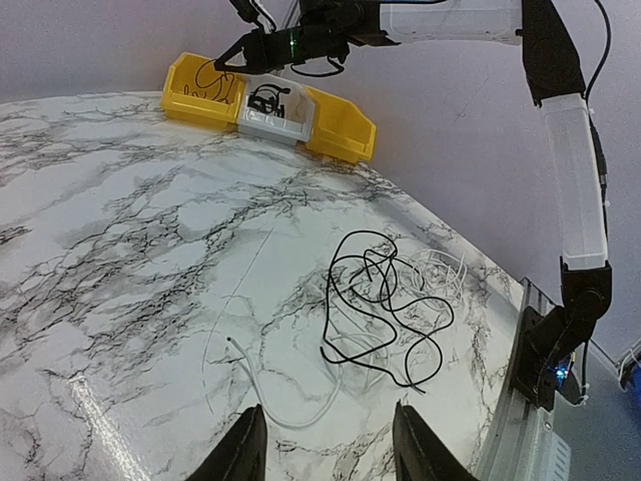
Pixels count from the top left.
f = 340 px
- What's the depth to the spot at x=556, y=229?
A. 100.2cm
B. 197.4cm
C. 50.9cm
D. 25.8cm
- C.
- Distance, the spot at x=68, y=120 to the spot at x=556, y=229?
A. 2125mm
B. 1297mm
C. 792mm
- C.
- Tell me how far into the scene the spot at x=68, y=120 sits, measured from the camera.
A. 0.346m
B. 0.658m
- A.
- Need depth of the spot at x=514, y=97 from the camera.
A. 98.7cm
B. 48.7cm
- B.
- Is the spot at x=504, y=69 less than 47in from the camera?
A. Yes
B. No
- A.
